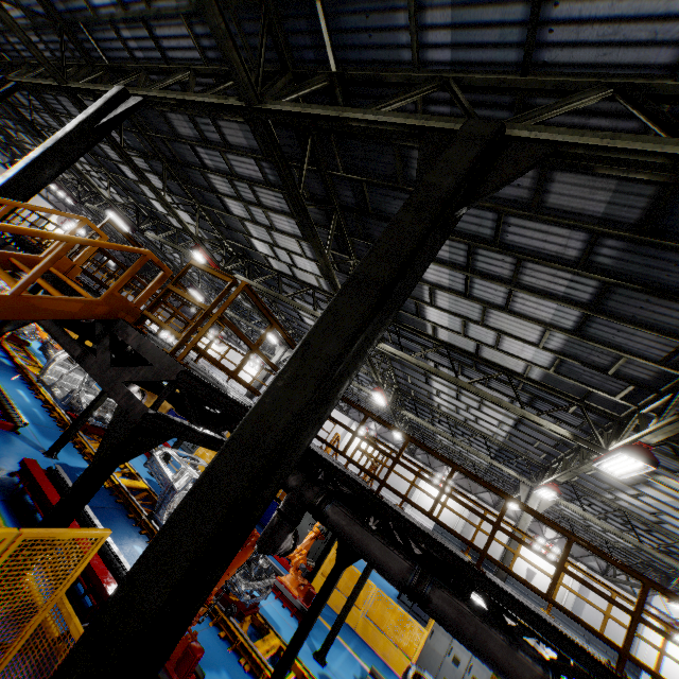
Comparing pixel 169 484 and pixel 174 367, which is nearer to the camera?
pixel 174 367

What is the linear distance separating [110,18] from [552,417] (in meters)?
15.4

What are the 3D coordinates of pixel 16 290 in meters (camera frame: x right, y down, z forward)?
(-3.67, -0.56, 3.86)

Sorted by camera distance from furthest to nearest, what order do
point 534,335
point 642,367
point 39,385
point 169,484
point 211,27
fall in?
point 39,385 > point 169,484 > point 534,335 > point 642,367 > point 211,27

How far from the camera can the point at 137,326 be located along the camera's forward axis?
16.5ft

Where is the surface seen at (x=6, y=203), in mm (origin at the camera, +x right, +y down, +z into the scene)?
(-4918, -2016, 5020)

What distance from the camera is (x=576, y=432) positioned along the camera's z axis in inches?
424

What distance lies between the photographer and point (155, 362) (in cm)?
427

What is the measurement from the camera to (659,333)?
19.1 feet

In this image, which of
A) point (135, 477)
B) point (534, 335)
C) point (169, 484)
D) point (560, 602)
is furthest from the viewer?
point (560, 602)

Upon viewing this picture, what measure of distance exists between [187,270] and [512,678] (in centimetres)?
730

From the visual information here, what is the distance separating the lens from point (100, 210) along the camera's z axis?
69.6 feet

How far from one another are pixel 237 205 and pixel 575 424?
1298cm

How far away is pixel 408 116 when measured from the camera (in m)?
4.20

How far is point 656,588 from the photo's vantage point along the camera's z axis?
16.3 feet

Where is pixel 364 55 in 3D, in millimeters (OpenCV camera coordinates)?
(363, -4137, 4949)

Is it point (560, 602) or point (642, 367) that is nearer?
point (642, 367)

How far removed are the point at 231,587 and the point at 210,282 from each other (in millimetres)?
20272

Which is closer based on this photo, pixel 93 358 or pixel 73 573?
pixel 73 573

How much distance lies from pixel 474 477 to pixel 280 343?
15788 mm

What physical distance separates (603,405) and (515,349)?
8.48 feet

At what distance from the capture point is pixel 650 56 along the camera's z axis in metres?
3.34

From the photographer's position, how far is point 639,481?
1092 centimetres
